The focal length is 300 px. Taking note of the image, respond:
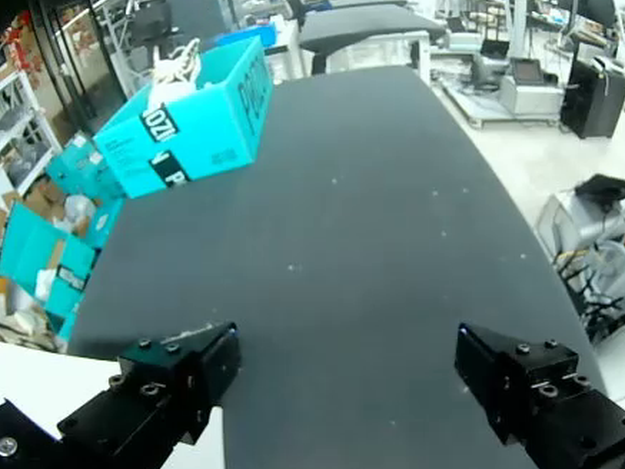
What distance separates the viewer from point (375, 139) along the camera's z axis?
1.609 feet

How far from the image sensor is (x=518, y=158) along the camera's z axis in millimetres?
1400

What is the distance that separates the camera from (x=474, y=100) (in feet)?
5.747

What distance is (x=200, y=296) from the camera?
0.353 metres

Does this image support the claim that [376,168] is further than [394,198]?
Yes

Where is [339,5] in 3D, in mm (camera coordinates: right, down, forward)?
(182, -2058, 2143)

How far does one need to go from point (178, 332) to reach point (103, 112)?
392.1 cm

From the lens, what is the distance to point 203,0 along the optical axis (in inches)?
47.00

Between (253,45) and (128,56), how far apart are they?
136.02 inches

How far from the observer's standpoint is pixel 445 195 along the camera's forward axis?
37.4 cm

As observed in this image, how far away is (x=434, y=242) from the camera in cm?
33.0

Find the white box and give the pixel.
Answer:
(37, 375)

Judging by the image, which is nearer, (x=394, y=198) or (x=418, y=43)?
(x=394, y=198)

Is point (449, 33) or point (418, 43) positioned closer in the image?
point (418, 43)

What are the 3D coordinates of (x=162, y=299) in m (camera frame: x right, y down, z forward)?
(-0.202, 0.087, 0.363)

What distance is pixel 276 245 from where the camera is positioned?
0.381 m

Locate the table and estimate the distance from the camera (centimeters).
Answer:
[353, 230], 36.8 centimeters

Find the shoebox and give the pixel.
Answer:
(188,129)

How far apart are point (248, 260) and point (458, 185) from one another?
0.300 meters

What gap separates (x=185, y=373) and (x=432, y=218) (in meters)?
0.343
